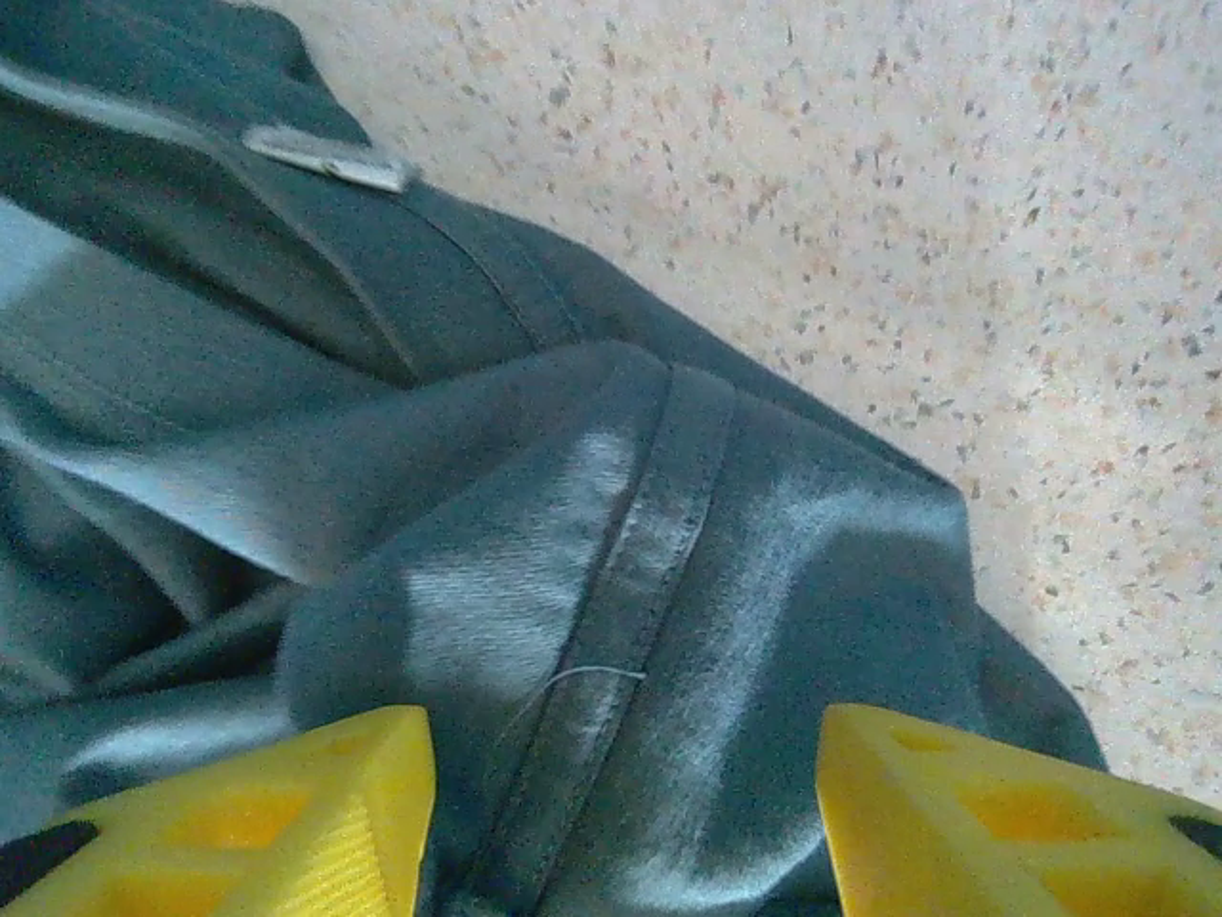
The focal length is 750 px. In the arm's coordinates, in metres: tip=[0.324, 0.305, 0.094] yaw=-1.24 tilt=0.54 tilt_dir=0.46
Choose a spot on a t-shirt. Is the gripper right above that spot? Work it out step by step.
T-shirt: pixel (631, 574)
Where the gripper would land: (630, 725)
Gap right in the picture: about 0.000 m
Gap up in the picture: about 0.020 m
Picture right, in the arm's axes = (cos(yaw), sin(yaw)) = (cos(-1.24), sin(-1.24)) = (0.325, -0.946)
Picture up, in the arm's axes = (-sin(yaw), cos(yaw)) = (0.946, 0.325)
Move = gap right * picture right + gap up * picture up = 0.000 * (0.325, -0.946) + 0.020 * (0.946, 0.325) = (0.019, 0.007) m
Goal = tip + move = (0.324, 0.305) + (0.019, 0.007) = (0.343, 0.312) m
Length of the move = sqrt(0.019^2 + 0.007^2) = 0.02025 m
Lined up (within 0.02 m)? 0.02025 >= 0.02, so no
